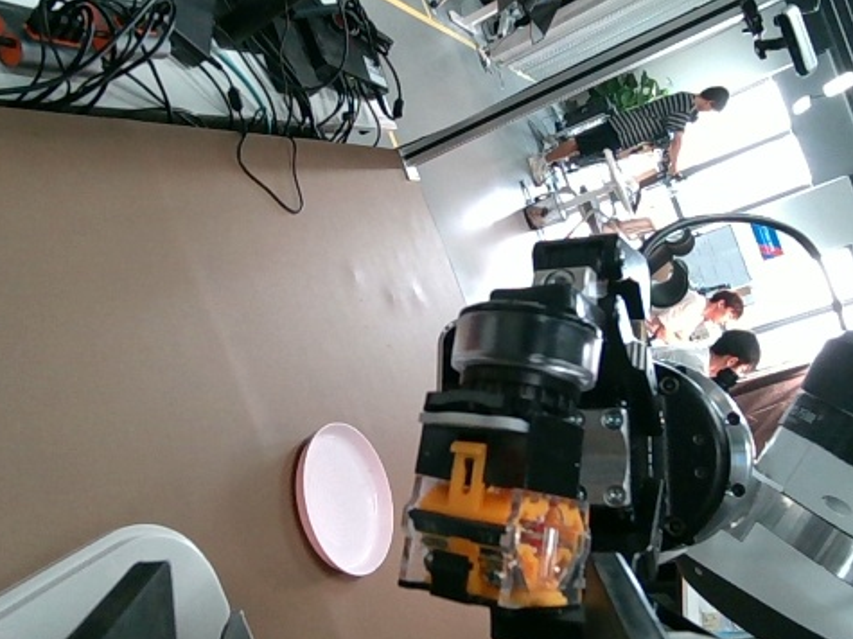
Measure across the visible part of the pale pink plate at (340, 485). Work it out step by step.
Physical span ≈ 18.3 cm
Opposite edges: (344, 424), (344, 571)
Apparent span = 571 - 424 = 147 px
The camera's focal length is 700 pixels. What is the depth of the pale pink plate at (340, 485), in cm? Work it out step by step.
Distance from the camera = focal length · physical span / apparent span = 700 · 18.3 / 147 = 87.1 cm
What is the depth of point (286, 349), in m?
0.88
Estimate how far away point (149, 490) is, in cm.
62.3
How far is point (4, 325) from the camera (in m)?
0.55
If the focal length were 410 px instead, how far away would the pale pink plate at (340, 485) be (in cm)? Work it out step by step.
Distance from the camera = focal length · physical span / apparent span = 410 · 18.3 / 147 = 51.0 cm
